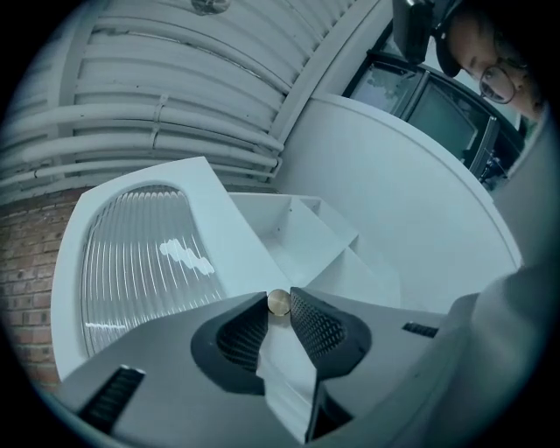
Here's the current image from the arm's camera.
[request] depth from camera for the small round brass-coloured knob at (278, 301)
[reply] 0.103 metres
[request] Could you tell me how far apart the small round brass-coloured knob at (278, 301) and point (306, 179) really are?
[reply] 1.197 metres
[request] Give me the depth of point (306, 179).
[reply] 1.174 metres
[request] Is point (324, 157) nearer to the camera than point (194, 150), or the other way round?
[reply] Point (194, 150)
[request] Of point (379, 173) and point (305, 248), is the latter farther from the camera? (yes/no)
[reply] No
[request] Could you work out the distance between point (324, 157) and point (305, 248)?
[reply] 0.866 metres
